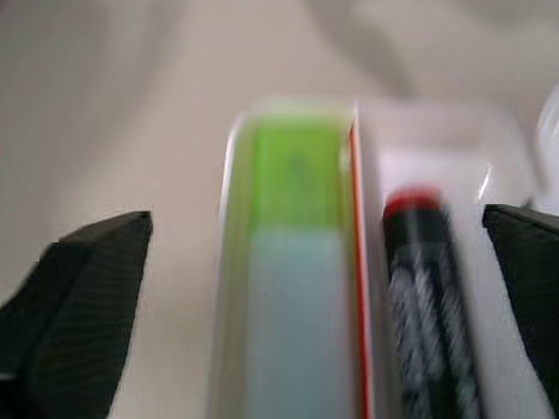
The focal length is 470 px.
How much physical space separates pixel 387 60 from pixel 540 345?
124mm

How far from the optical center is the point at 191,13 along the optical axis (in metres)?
0.183

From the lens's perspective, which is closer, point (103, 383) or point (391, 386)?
point (103, 383)

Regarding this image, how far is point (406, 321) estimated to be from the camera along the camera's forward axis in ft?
0.399

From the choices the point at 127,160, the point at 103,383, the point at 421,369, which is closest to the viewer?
the point at 103,383

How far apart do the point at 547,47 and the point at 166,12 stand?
149mm

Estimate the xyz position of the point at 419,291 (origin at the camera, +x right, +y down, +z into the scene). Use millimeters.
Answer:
(36, 21, 123)

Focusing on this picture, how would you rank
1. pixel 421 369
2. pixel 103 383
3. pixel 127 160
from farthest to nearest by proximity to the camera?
pixel 127 160, pixel 421 369, pixel 103 383

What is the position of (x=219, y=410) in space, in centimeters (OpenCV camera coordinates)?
(-1.4, 4.8, 11.5)

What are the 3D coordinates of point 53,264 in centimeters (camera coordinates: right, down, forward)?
(-3.4, 0.8, 7.1)

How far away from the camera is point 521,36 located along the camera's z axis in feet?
0.592

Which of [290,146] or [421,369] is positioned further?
[290,146]

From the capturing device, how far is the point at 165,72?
0.558ft

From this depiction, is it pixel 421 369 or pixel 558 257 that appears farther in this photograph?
pixel 421 369

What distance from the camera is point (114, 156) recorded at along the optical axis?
0.504ft

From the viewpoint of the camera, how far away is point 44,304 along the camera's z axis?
6.4 centimetres

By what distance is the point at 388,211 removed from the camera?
0.135 metres

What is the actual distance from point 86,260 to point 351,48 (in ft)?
0.462

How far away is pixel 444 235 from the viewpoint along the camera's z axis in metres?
0.129

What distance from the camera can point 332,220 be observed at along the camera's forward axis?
0.143 m

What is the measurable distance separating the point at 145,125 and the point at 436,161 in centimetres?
9.9
